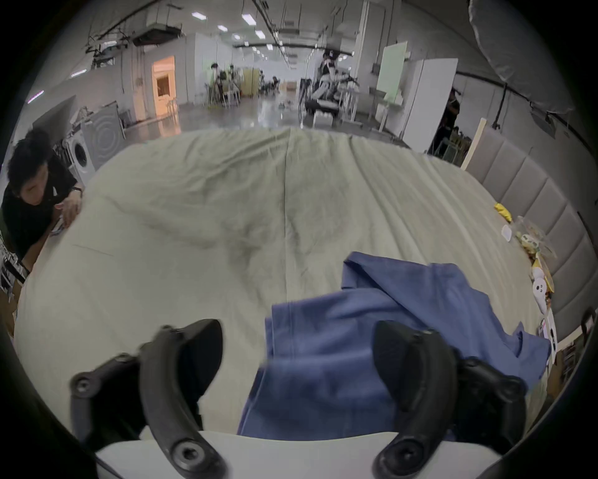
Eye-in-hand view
In terms of distance from the camera, does the spot at pixel 252,210 exceed the spot at pixel 378,297? Write 1 for yes and 0 for no.
1
How far from the camera would you say the spot at pixel 220,108 is, in mm?
Close to 3616mm.
What's the camera's distance to the spot at pixel 234,287, in mm?
Depth: 177mm.
From the camera, how far is the spot at pixel 237,231, in mm?
Maybe 230mm.
Estimate the distance that separates the spot at pixel 209,306 and the spot at pixel 378,297. Answer in mm.
About 177mm.
If you stretched a string from the spot at pixel 266,88 straight to the spot at pixel 252,210, how long would it be, in mm?
Straight line: 6949mm.
How long would a straight line from the spot at pixel 237,231 to the spot at pixel 234,287 be, in mm?
Best guess: 82mm.
I wonder if the spot at pixel 209,306 is further away from the camera than the spot at pixel 266,88. Write 1 for yes and 0 for no.
0
